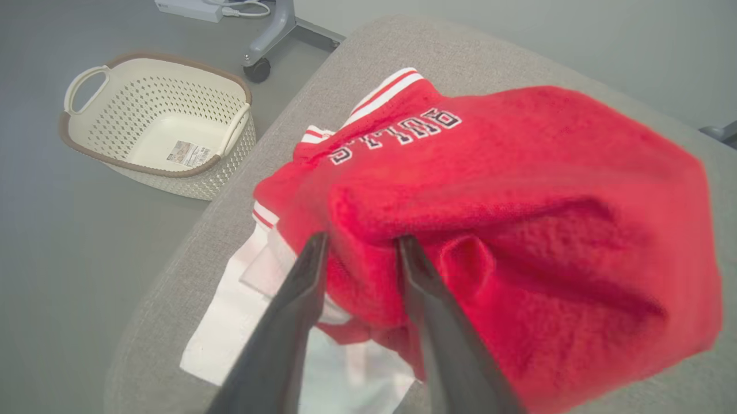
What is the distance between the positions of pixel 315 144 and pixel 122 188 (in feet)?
1.984

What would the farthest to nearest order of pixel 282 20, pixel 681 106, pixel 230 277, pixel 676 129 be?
pixel 282 20, pixel 681 106, pixel 676 129, pixel 230 277

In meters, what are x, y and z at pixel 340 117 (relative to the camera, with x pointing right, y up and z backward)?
(-0.023, 0.086, -0.235)

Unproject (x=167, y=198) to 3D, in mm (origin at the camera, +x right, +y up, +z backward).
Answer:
(-409, 44, -567)

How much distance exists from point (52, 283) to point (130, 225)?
0.158 meters

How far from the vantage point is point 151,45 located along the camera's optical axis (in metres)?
0.753

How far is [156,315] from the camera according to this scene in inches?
6.99

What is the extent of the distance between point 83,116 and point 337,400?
2.217ft

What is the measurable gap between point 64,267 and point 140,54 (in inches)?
16.95

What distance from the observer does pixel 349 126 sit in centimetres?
17.7

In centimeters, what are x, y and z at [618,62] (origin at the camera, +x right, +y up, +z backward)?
(45.2, 28.5, -48.8)

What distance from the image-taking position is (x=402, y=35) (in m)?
0.302

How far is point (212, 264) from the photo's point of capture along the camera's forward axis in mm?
184

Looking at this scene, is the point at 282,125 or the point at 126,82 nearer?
the point at 282,125

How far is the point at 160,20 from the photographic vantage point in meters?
0.798

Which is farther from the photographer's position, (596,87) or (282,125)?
(596,87)

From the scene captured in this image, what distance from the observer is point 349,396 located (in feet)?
0.495

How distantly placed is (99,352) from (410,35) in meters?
0.660

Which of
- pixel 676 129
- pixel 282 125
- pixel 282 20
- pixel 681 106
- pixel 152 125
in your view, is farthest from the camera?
pixel 282 20

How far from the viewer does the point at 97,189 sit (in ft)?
1.840

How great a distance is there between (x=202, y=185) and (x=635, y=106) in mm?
609

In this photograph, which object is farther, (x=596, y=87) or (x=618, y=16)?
(x=618, y=16)

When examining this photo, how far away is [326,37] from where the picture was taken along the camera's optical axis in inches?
28.85
